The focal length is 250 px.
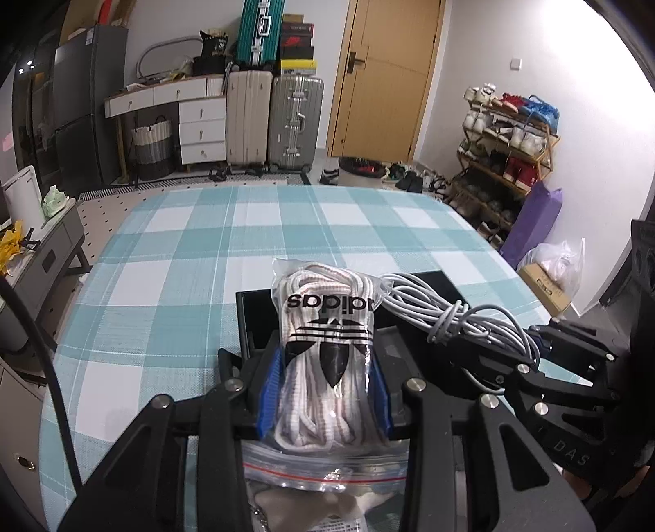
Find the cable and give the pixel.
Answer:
[462, 318]

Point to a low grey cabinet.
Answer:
(48, 254)

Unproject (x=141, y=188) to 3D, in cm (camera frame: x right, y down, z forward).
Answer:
(-132.8, -60.1, 138.7)

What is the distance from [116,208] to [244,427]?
180.3 centimetres

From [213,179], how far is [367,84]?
156.0 cm

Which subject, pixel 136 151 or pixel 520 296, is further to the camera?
pixel 136 151

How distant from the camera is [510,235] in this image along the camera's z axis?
1139 millimetres

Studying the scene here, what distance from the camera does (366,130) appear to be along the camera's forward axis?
6.882 feet

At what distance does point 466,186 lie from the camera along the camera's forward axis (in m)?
1.474

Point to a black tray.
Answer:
(256, 318)

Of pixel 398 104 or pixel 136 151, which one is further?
pixel 398 104

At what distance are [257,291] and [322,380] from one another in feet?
0.294

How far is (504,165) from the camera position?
1151 mm

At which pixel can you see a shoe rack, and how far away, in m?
(507, 152), 1.156 m

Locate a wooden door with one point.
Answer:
(385, 77)

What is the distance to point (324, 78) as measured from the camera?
66.02 inches

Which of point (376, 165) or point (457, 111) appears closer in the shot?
point (376, 165)

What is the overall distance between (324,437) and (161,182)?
1963 millimetres

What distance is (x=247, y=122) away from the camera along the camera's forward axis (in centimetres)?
144.5

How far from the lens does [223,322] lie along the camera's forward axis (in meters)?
0.225

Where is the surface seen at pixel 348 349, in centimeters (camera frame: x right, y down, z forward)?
(0.9, 3.1, 9.9)

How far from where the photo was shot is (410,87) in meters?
1.821
